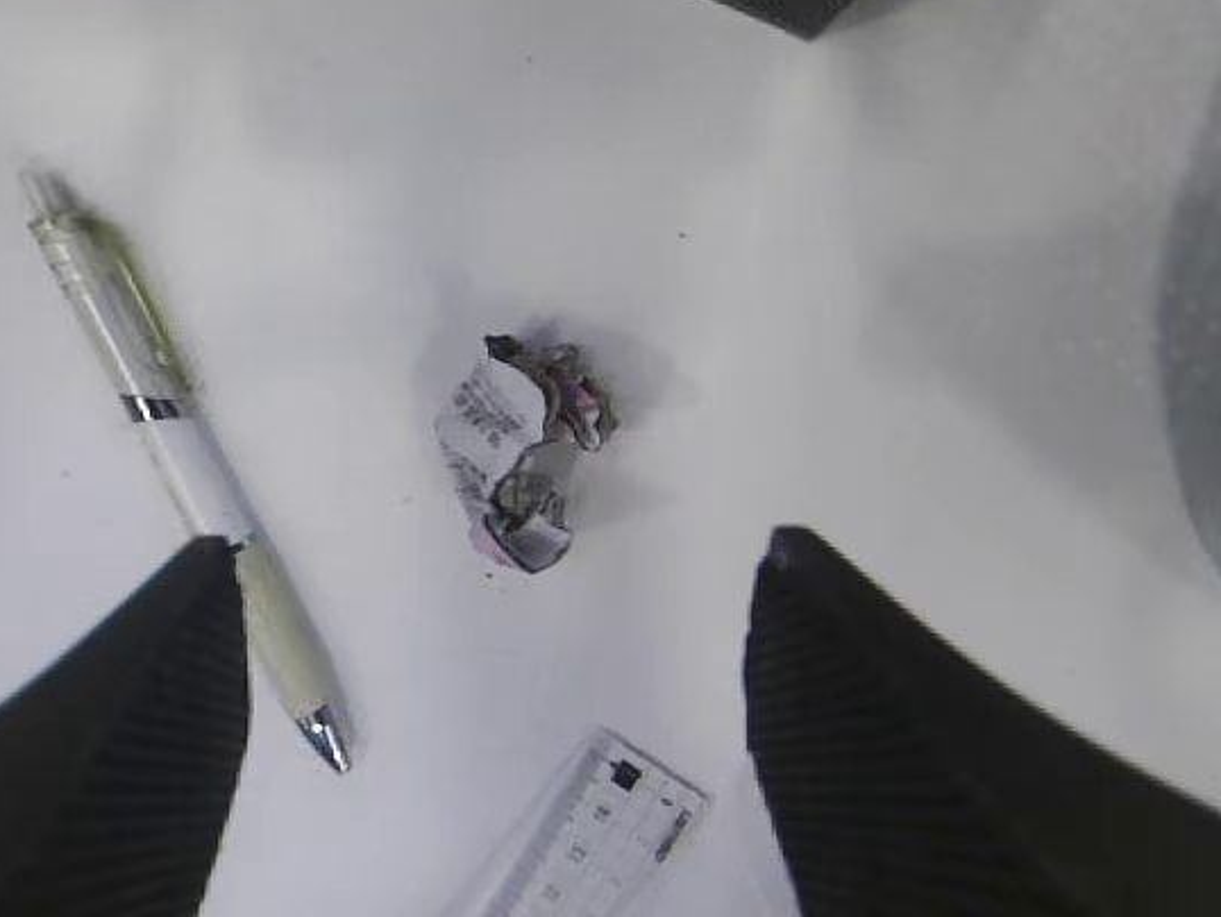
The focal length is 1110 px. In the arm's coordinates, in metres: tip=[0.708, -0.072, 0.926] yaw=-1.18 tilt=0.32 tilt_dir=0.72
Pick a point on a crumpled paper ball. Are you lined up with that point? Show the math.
Crumpled paper ball: at (527, 446)
Where the gripper would land: (532, 394)
Error right in the image ≈ -0.001 m
Error up in the image ≈ -0.010 m
Image right, in the arm's axes = (cos(yaw), sin(yaw)) = (cos(-1.18), sin(-1.18)) = (0.381, -0.925)
Image up, in the arm's axes = (-sin(yaw), cos(yaw)) = (0.925, 0.381)
Move = error right · image right + error up · image up = -0.001 · (0.381, -0.925) + (-0.010) · (0.925, 0.381) = (-0.010, -0.003) m
Goal = tip + move = (0.708, -0.072) + (-0.010, -0.003) = (0.698, -0.075) m
Distance to move = √((-0.010)² + (-0.003)²) = 0.010 m
Lined up (within 0.02 m)? 0.010 < 0.02, so yes
